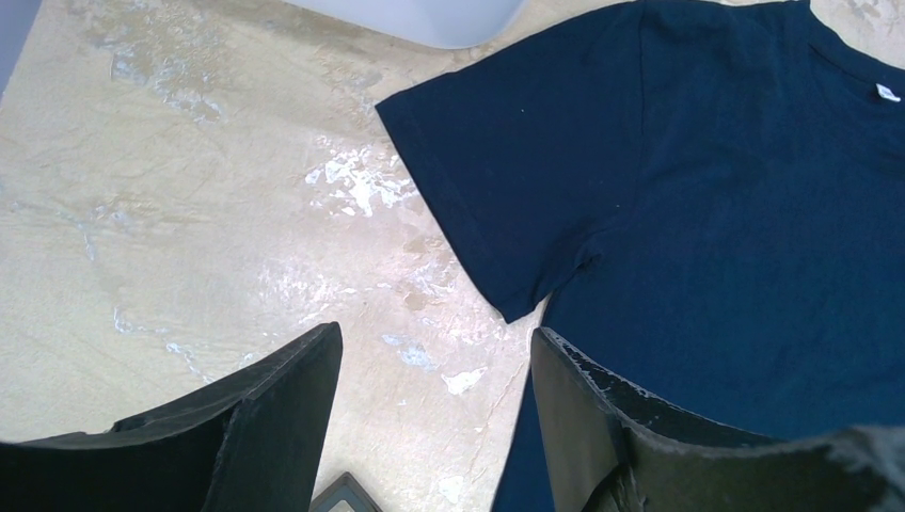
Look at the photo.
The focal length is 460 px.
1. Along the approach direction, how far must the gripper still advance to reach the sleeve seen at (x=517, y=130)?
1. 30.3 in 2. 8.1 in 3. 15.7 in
2
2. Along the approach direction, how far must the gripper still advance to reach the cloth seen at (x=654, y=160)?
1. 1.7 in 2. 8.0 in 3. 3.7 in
2
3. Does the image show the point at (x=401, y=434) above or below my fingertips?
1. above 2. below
2
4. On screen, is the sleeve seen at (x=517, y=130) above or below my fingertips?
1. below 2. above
2
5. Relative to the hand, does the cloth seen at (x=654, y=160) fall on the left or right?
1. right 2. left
1
